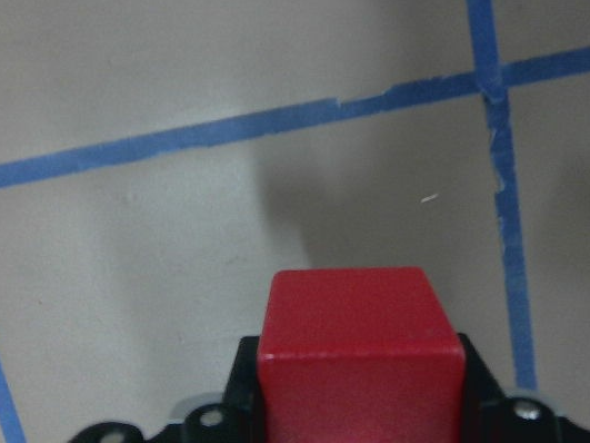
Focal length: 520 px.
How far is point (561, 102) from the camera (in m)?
0.21
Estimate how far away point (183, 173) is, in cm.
21.7
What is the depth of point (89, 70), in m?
0.21
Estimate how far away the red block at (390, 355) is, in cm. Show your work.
Physical size: about 4.9 cm
Edge pixels: (258, 355), (463, 355)
Apparent size = 463 - 258 = 205 px
Depth = focal length * physical size / apparent size = 520 * 4.9 / 205 = 12.4 cm
